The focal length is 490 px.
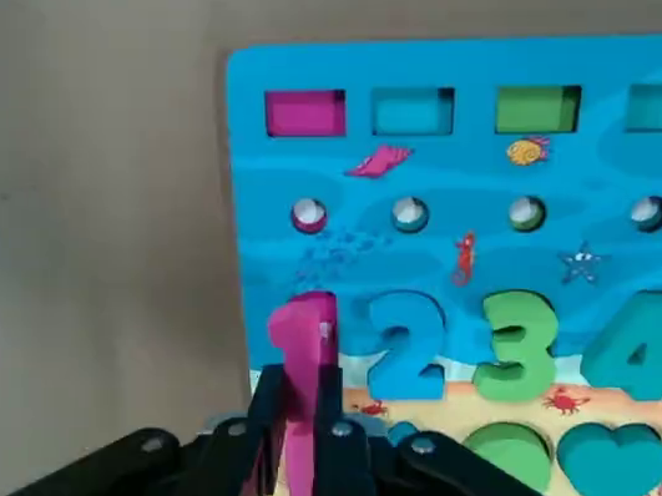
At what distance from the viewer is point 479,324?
16.6cm

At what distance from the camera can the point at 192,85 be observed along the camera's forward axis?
0.151 meters

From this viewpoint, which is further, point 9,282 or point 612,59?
point 9,282

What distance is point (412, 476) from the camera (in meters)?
0.100

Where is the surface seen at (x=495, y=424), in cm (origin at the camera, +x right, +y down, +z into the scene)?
(6.0, 6.4, 17.7)

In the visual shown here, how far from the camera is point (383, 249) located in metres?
0.160

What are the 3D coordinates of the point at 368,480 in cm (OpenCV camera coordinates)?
(0.7, 4.1, 8.6)

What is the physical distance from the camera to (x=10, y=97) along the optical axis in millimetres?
155

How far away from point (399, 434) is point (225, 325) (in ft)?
0.247

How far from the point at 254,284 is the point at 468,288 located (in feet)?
0.236

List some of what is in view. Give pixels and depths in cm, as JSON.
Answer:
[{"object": "board", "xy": [478, 177], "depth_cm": 15.1}]

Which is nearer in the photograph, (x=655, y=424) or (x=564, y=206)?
(x=564, y=206)

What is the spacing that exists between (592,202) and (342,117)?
8.3 centimetres

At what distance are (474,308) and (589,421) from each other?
0.063 m

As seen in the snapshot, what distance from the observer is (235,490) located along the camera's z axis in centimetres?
8.8

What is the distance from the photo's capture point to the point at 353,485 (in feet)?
0.276

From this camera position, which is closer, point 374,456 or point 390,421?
point 374,456

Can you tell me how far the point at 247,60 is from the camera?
0.143 metres
